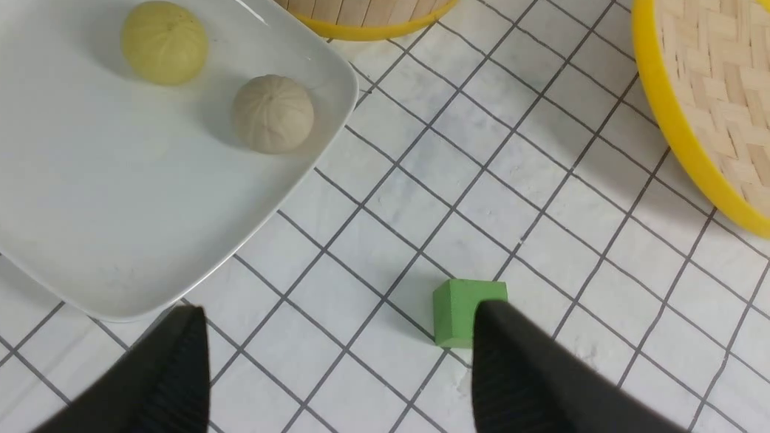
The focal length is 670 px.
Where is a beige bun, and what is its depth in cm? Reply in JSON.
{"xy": [273, 114], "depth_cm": 40.6}
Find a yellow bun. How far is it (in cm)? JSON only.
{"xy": [163, 42], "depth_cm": 41.5}
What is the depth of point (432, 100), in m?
0.48
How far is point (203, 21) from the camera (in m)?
0.47
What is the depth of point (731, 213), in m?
0.41
